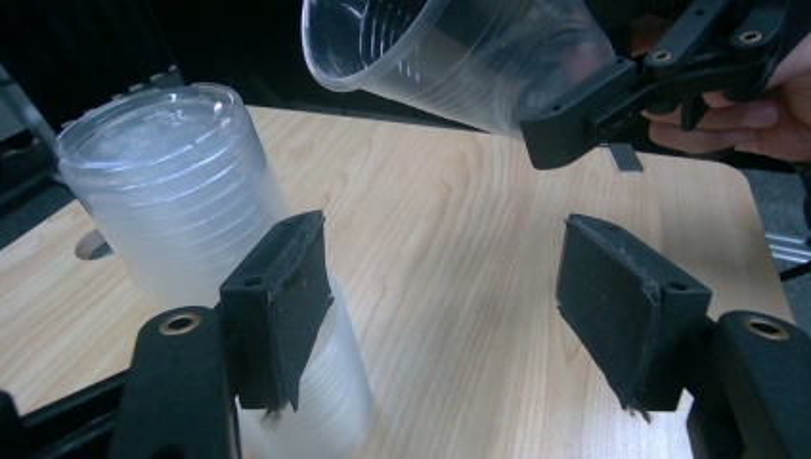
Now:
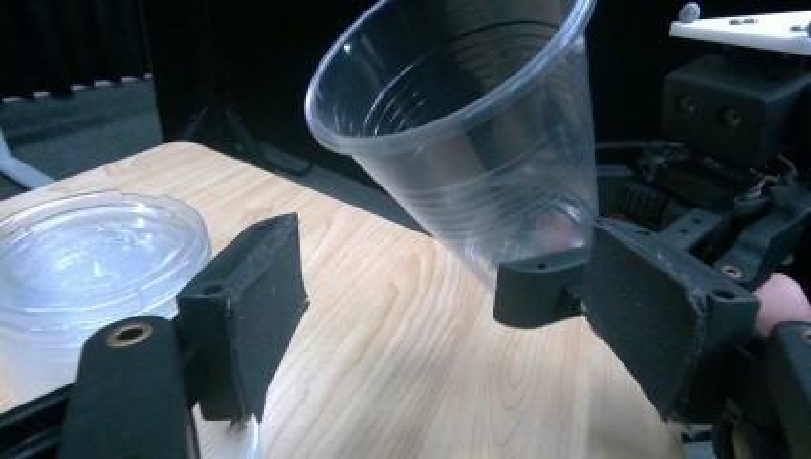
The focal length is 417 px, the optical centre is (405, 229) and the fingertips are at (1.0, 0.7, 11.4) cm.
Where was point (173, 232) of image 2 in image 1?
[210, 106]
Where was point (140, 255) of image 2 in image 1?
[188, 125]
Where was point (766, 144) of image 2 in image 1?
out of view
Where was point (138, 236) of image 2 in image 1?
[183, 115]
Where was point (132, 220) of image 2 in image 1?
[175, 107]
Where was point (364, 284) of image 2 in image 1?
[416, 187]
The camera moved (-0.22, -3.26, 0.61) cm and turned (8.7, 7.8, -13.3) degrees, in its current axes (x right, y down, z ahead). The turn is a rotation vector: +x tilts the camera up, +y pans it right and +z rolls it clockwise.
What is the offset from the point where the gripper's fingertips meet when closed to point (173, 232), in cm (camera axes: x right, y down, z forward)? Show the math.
In image 1: (210, 106)
Lens distortion: small
Corrected for the turn = (210, 106) rotated by (-8.7, -7.8, 13.3) degrees = (175, 117)
Parallax in y = 117 − 232 = -115 px
Pixels from centre = 117 − 229 = -112 px
Depth = (focal length × move down − pixels from centre × move ahead) / parallax = (417 × (-3.26) − (-112) × 0.61) / (-115) = (-1359.42 − (-68.32)) / (-115) = -1291.1 / (-115) = 11.2 cm
Right of the camera = (x − centre x) × depth / focal length = (173 − 405) × 11.2 / 417 = -6.2 cm
Down from the camera = (y − centre y) × depth / focal length = (232 − 229) × 11.2 / 417 = 0.1 cm
From the fingertips = (right, down, depth) − fingertips = (-6.2, 0.1, 11.2) − (1.0, 0.7, 11.4) = (-7.2, -0.6, -0.2) cm
If I closed now, would that point be between the fingertips? no
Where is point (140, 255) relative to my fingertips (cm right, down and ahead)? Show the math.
In image 1: (188, 125)
Lens distortion: small
Corrected for the turn = (188, 125) rotated by (-8.7, -7.8, 13.3) degrees = (145, 129)
Parallax in y = 129 − 255 = -126 px
Pixels from centre = 129 − 229 = -100 px
Depth = (focal length × move down − pixels from centre × move ahead) / parallax = (417 × (-3.26) − (-100) × 0.61) / (-126) = (-1359.42 − (-61)) / (-126) = -1298.42 / (-126) = 10.3 cm
Right of the camera = (x − centre x) × depth / focal length = (140 − 405) × 10.3 / 417 = -6.5 cm
Down from the camera = (y − centre y) × depth / focal length = (255 − 229) × 10.3 / 417 = 0.6 cm
From the fingertips = (right, down, depth) − fingertips = (-6.5, 0.6, 10.3) − (1.0, 0.7, 11.4) = (-7.5, -0.1, -1.1) cm
If I closed now, would that point be between the fingertips? no
